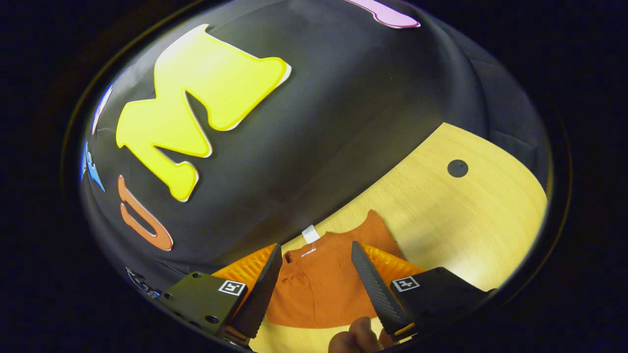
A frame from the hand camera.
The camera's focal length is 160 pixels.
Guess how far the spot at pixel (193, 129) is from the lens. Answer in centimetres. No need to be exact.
Around 16 cm
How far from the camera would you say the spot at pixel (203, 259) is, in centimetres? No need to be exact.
Around 38 cm
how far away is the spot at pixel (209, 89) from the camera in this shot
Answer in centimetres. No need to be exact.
Around 14 cm
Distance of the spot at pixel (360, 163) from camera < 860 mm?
Yes
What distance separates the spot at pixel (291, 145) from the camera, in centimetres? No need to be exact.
Around 24 cm
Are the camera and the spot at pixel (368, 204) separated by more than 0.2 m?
Yes
